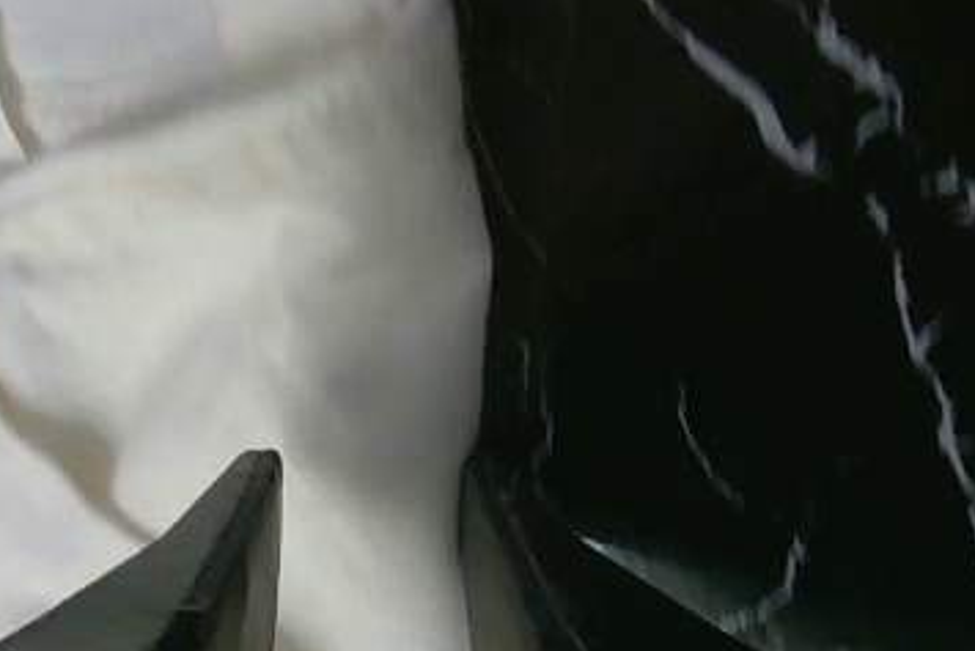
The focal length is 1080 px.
The along-axis distance from the fingertips to the cream-white t-shirt at 61,234 works out to 5.2 cm.
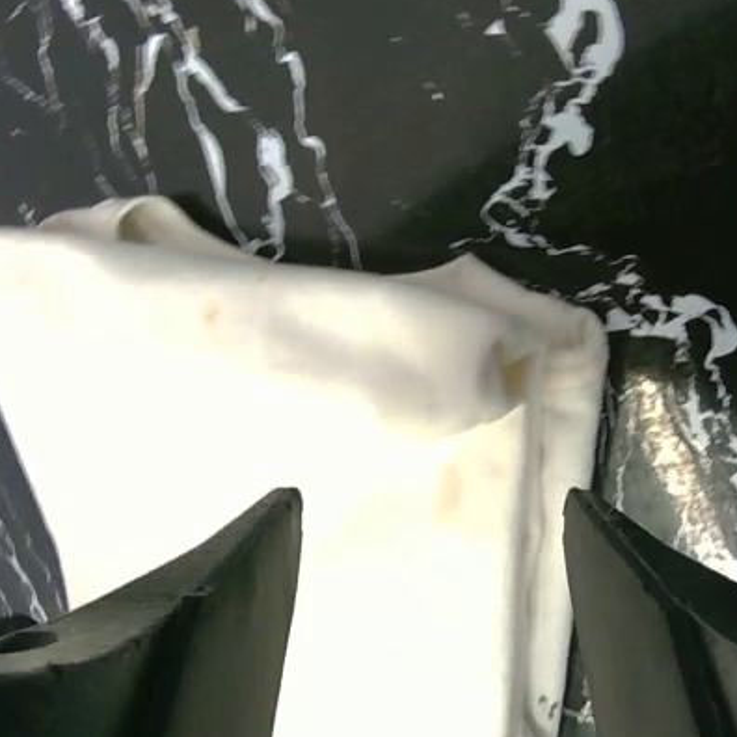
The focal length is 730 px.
The along-axis distance from the fingertips to the cloth at 174,375 works out to 7.8 cm.
